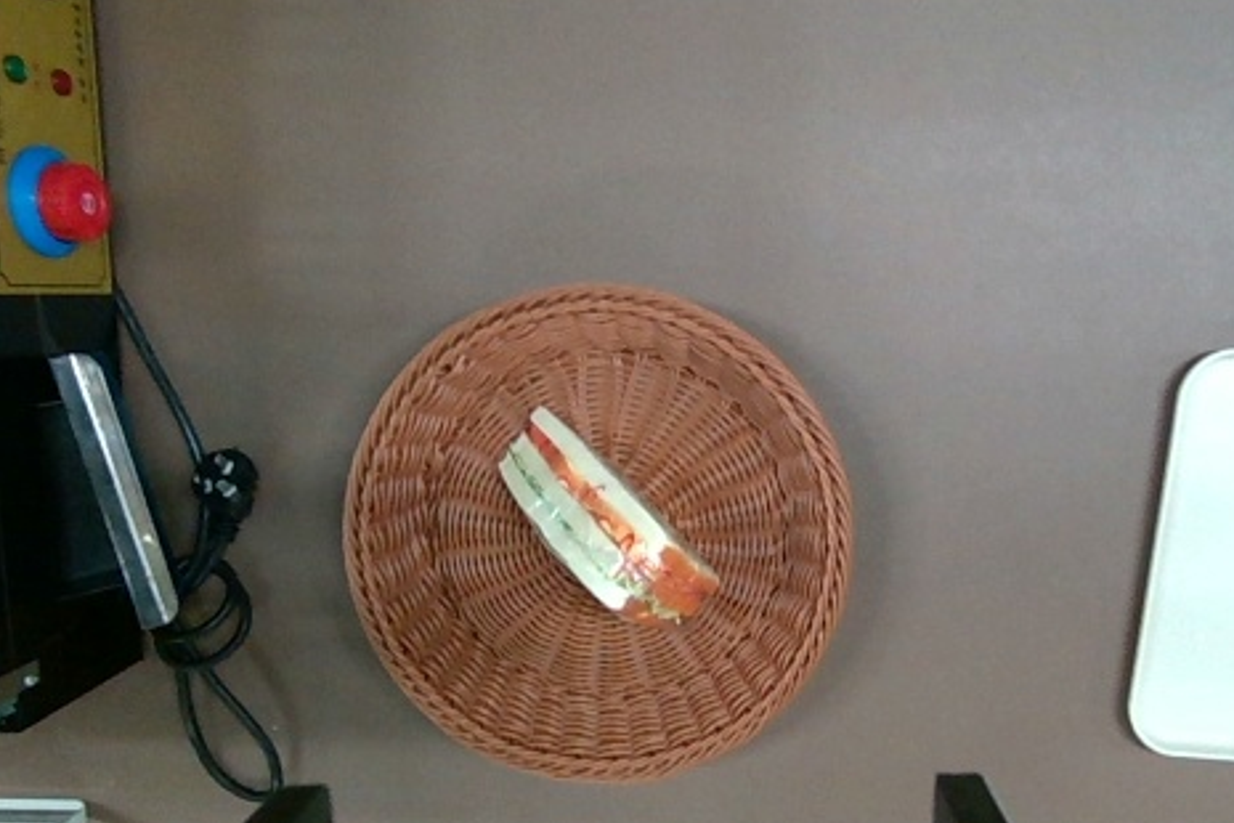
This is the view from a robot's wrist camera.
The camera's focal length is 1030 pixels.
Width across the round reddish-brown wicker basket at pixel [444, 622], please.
That'd be about 29.1 cm.
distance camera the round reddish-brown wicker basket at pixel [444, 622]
Estimated at 62.9 cm.
